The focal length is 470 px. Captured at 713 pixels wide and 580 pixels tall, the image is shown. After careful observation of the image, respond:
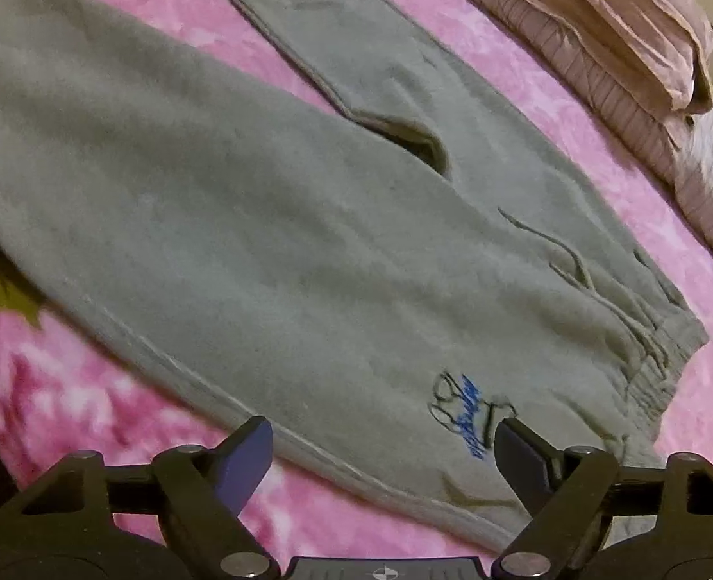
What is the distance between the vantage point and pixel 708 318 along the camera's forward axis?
517mm

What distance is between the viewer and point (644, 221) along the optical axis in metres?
0.57

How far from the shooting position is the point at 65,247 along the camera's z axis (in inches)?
8.53

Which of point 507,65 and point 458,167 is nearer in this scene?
point 458,167

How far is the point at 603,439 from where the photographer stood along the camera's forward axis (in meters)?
0.31

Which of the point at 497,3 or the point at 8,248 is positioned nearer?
the point at 8,248

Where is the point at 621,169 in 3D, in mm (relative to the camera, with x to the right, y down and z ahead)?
(382, -182, 620)

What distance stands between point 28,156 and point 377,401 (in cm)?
23.8

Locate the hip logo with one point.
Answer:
[467, 414]

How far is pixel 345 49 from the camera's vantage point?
1.360ft

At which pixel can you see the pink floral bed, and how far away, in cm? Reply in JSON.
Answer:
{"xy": [485, 44], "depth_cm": 60.6}

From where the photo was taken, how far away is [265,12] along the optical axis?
394 mm

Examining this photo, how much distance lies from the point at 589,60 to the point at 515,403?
1.887ft

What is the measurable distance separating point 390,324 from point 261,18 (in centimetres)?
30.7

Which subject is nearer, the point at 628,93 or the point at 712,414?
the point at 712,414

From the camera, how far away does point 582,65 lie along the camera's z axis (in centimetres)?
61.4

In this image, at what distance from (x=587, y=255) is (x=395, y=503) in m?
0.31

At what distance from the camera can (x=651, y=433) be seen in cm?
33.5

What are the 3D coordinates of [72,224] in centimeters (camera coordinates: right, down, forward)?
(-14.8, -3.6, 22.2)
